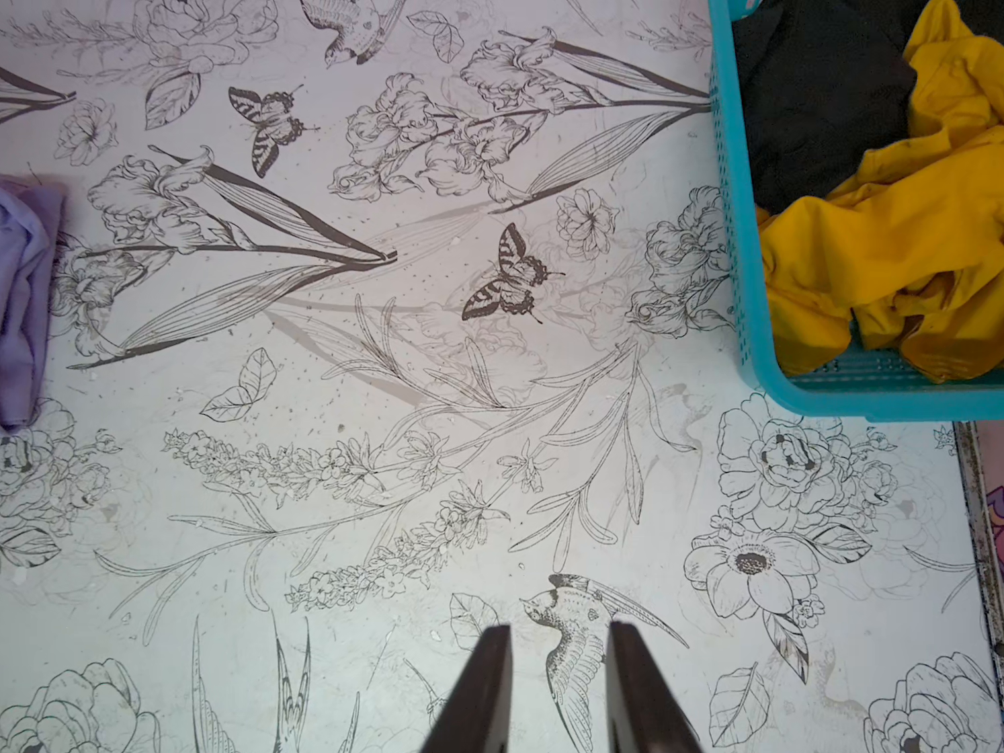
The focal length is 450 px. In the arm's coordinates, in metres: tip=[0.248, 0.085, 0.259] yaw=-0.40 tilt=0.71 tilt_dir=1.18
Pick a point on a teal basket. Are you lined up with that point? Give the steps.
Teal basket: pixel (972, 401)
Where the gripper would land if lowered straight down: (561, 556)
Gap right in the picture ~ 0.234 m
Gap up in the picture ~ 0.088 m
Picture right, in the arm's axes = (cos(yaw), sin(yaw)) = (cos(-0.40), sin(-0.40)) = (0.921, -0.389)
Picture up, in the arm's axes = (-sin(yaw), cos(yaw)) = (0.389, 0.921)
Move = gap right * picture right + gap up * picture up = 0.234 * (0.921, -0.389) + 0.088 * (0.389, 0.921) = (0.250, -0.010) m
Target = tip + move = (0.248, 0.085) + (0.250, -0.010) = (0.498, 0.075) m
Length of the move = sqrt(0.250**2 + (-0.010)**2) = 0.250 m
Lined up (within 0.02 m)? 0.250 >= 0.02, so no
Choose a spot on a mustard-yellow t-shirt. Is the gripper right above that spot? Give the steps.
Mustard-yellow t-shirt: pixel (914, 230)
Where the gripper would land if lowered straight down: (561, 556)
Gap right in the picture ~ 0.213 m
Gap up in the picture ~ 0.184 m
Picture right, in the arm's axes = (cos(yaw), sin(yaw)) = (cos(-0.40), sin(-0.40)) = (0.921, -0.389)
Picture up, in the arm's axes = (-sin(yaw), cos(yaw)) = (0.389, 0.921)
Move = gap right * picture right + gap up * picture up = 0.213 * (0.921, -0.389) + 0.184 * (0.389, 0.921) = (0.268, 0.087) m
Target = tip + move = (0.248, 0.085) + (0.268, 0.087) = (0.516, 0.172) m
Length of the move = sqrt(0.268**2 + 0.087**2) = 0.282 m
Lined up (within 0.02 m)? 0.282 >= 0.02, so no
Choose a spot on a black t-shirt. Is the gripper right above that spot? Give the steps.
Black t-shirt: pixel (818, 118)
Where the gripper would land if lowered straight down: (561, 556)
Gap right in the picture ~ 0.177 m
Gap up in the picture ~ 0.278 m
Picture right, in the arm's axes = (cos(yaw), sin(yaw)) = (cos(-0.40), sin(-0.40)) = (0.921, -0.389)
Picture up, in the arm's axes = (-sin(yaw), cos(yaw)) = (0.389, 0.921)
Move = gap right * picture right + gap up * picture up = 0.177 * (0.921, -0.389) + 0.278 * (0.389, 0.921) = (0.271, 0.187) m
Target = tip + move = (0.248, 0.085) + (0.271, 0.187) = (0.519, 0.272) m
Length of the move = sqrt(0.271**2 + 0.187**2) = 0.329 m
Lined up (within 0.02 m)? 0.329 >= 0.02, so no
